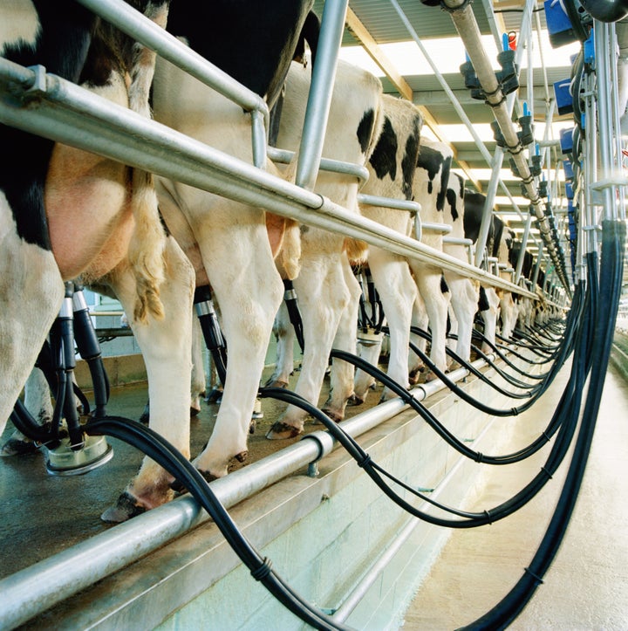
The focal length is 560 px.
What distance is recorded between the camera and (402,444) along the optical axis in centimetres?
208

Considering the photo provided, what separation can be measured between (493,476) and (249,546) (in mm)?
3436

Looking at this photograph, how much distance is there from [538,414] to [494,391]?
1.29 meters

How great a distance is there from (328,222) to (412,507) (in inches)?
30.1

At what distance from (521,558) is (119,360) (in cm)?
234

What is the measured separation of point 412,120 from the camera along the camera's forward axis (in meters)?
3.14

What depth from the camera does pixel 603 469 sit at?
367cm

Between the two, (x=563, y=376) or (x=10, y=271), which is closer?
(x=10, y=271)

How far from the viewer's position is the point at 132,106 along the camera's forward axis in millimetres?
1004

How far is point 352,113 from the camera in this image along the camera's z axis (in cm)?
232

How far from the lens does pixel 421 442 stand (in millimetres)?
2400

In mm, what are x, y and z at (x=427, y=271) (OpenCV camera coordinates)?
(788, -302, 3908)

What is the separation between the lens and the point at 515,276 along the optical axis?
6.07m

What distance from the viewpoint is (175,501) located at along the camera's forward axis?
36.0 inches

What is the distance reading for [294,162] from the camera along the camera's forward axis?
1296mm

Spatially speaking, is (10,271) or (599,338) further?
(599,338)

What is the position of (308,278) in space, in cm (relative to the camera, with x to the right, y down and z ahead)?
(-2, -14, 218)

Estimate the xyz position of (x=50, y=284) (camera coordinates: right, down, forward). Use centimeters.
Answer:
(-39, -5, 84)

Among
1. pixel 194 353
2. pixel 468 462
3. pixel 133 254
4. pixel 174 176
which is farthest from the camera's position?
pixel 468 462

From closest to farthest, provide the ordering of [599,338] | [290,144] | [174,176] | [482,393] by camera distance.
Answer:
[174,176]
[599,338]
[290,144]
[482,393]

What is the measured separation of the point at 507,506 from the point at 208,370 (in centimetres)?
192

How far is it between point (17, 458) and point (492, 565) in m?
1.90

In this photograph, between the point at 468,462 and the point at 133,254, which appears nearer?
the point at 133,254
